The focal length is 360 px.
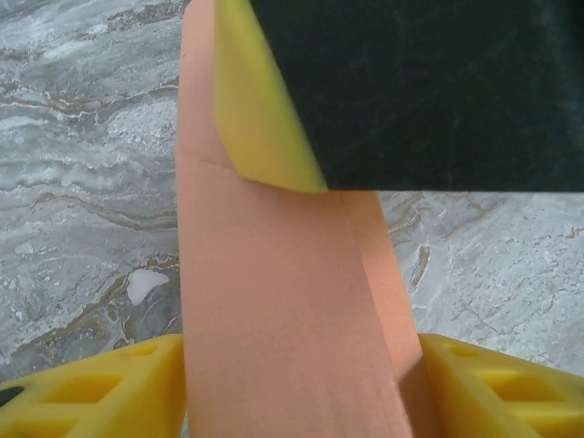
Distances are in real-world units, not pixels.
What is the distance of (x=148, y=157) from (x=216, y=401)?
0.195 meters

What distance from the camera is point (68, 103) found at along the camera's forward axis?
0.838 feet

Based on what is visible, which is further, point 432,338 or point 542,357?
point 542,357

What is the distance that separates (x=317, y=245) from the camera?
3.02 inches

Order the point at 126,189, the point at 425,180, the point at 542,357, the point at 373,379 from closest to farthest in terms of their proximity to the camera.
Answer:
the point at 425,180 → the point at 373,379 → the point at 542,357 → the point at 126,189

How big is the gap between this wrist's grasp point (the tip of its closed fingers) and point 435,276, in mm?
121

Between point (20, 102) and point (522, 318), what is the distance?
350mm

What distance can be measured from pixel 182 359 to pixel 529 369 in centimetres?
7.5

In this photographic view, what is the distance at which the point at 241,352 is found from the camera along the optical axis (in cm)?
7.2

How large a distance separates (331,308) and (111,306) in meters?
0.156

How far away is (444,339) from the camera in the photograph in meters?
0.084

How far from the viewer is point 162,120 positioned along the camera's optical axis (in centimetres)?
24.6

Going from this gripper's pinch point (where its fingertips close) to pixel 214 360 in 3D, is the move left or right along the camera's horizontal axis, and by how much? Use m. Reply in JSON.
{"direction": "left", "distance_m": 0.018}

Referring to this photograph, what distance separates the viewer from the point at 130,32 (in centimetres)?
29.2

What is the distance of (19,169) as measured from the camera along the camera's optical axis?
229 mm

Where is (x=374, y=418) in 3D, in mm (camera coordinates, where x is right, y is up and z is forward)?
(14, -36, 65)

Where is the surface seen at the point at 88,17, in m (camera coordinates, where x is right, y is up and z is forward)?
(-0.178, 0.173, 0.303)

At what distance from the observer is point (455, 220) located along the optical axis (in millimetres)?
205

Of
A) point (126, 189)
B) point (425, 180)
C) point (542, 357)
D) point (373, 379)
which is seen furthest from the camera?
point (126, 189)

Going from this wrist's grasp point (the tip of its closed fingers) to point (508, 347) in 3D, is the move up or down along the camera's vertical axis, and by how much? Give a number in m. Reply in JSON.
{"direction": "down", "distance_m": 0.027}

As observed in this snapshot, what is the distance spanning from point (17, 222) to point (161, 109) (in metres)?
0.113

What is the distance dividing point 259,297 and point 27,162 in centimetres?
23.5

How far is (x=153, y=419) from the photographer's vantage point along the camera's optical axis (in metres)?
0.071

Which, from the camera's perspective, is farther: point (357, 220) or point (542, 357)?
point (542, 357)

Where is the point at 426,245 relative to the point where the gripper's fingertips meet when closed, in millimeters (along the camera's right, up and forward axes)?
(71, 20, 105)

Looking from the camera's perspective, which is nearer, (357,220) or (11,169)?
(357,220)

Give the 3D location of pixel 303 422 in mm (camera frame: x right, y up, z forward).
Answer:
(1, -38, 66)
